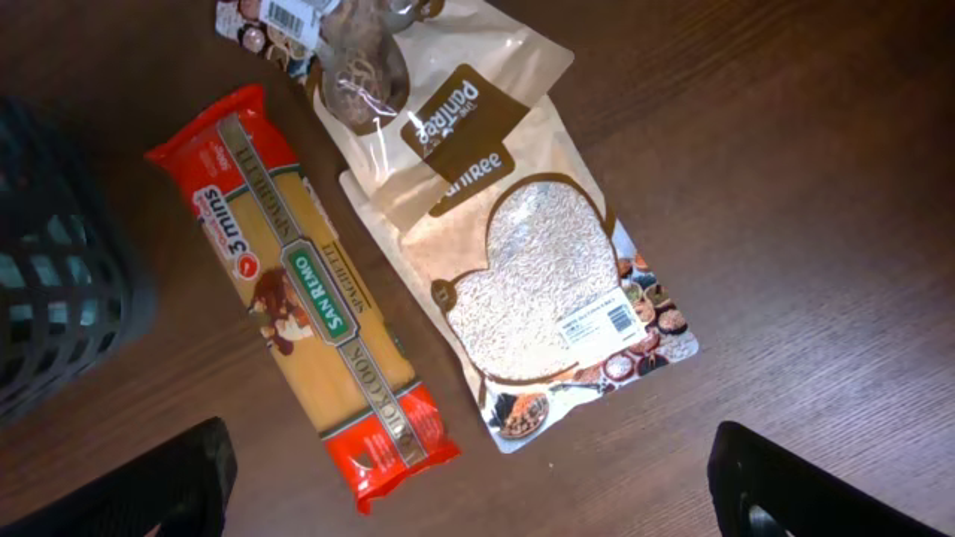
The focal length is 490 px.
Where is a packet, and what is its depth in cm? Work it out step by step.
Position in the image: (227, 157)
Opposite edges: (200, 116), (413, 471)
Size in pixels = √((413 - 200)² + (471 - 116)²) = 414 px
Actual size ≈ 29.7 cm
Distance from the camera = focal length × actual size / size in pixels = 490 × 29.7 / 414 = 35.2 cm
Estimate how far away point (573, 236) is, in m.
0.332
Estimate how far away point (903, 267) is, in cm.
32.1
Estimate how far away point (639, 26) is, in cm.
33.6
